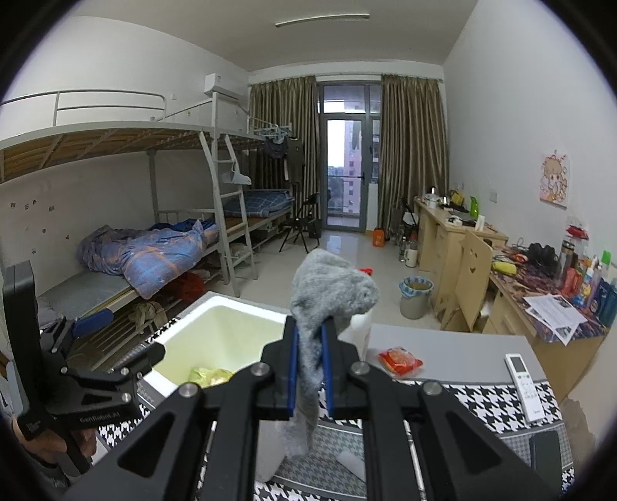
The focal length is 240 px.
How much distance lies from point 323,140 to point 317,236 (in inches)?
64.65

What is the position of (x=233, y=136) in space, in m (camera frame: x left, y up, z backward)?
(0.788, 1.323, -2.145)

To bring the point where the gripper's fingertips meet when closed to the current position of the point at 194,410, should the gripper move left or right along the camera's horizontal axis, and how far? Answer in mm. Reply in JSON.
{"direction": "left", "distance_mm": 35}

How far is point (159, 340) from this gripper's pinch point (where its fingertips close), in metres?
0.226

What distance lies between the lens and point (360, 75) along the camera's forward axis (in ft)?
9.544

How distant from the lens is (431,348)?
1.446 ft

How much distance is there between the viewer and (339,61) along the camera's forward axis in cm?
285.7

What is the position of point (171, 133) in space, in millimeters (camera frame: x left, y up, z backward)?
(1117, 1055, -1477)

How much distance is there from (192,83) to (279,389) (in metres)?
3.632

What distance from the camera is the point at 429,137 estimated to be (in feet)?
9.621

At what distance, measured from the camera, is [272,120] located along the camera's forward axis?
3538mm

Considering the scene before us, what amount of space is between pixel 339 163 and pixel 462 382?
387.3 cm

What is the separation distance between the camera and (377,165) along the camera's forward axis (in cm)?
352.0

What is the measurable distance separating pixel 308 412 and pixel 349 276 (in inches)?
3.01

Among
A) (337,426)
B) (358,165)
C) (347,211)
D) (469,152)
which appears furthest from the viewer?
(347,211)

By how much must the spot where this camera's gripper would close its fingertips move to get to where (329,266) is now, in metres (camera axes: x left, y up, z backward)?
(-0.011, 0.034, -0.003)

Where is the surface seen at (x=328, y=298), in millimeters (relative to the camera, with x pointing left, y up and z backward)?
(-10, -18, -119)

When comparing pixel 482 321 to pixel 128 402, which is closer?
pixel 128 402

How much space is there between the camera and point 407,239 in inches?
113.88

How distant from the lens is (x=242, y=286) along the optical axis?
2.245m

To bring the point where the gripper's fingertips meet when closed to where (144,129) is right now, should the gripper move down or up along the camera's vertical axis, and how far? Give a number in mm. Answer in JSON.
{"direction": "up", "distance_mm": 947}

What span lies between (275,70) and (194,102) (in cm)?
176.6

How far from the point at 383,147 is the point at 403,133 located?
0.396 m

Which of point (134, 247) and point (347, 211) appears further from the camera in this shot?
point (347, 211)

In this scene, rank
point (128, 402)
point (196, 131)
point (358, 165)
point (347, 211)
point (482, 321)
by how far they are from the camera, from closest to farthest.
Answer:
point (128, 402) < point (482, 321) < point (196, 131) < point (358, 165) < point (347, 211)

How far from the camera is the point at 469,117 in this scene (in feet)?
6.305

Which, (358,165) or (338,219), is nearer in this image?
(358,165)
